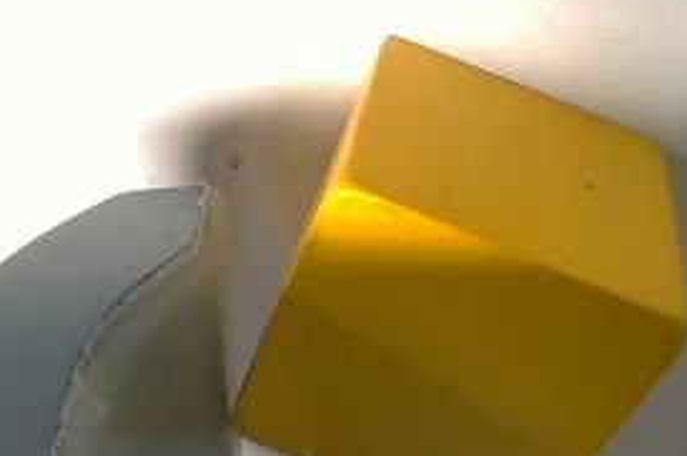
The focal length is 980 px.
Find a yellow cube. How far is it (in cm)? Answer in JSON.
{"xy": [470, 314], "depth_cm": 10.1}
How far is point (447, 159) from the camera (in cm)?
10.6
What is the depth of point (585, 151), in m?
0.12
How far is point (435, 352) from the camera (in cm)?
10.4
